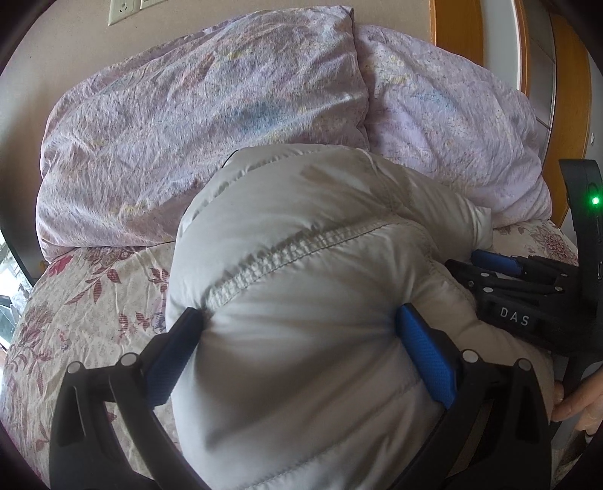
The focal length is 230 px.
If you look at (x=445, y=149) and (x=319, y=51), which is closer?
(x=319, y=51)

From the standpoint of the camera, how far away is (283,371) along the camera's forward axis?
83 mm

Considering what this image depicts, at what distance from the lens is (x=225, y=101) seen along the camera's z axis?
0.228 meters

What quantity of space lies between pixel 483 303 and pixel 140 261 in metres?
0.342

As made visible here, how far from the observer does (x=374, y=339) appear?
0.317 feet

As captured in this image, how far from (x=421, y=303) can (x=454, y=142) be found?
29.2 centimetres

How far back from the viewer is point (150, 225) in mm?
248

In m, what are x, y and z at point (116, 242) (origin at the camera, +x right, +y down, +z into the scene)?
(-0.263, -0.004, 0.252)

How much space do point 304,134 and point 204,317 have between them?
0.214 meters

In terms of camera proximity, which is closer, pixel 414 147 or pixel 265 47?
pixel 265 47

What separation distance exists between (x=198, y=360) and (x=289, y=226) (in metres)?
0.075

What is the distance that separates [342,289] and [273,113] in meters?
0.232

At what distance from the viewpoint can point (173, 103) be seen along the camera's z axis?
225mm

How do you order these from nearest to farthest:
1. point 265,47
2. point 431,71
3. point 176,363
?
point 176,363, point 265,47, point 431,71

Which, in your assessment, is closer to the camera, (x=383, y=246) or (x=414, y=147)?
(x=383, y=246)

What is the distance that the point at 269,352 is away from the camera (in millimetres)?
86

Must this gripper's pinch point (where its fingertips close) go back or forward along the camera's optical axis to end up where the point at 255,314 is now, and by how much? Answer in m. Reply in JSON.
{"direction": "back", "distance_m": 0.037}

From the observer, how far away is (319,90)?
0.232 meters

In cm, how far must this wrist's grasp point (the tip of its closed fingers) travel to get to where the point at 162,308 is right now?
15.4

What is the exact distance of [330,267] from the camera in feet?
0.327

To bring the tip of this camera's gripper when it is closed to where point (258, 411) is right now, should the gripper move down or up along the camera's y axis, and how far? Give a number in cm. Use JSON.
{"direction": "down", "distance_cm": 3.2}

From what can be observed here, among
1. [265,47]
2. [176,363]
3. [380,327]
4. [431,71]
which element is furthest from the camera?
[431,71]

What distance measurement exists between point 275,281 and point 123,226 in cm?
26.6

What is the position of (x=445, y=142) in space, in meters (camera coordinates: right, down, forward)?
(0.211, -0.149, 0.264)

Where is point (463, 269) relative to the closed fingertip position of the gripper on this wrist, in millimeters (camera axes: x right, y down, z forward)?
(128, -16, 17)

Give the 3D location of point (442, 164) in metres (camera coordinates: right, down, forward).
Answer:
(0.206, -0.117, 0.275)

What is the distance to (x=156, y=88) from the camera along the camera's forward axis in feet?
0.685
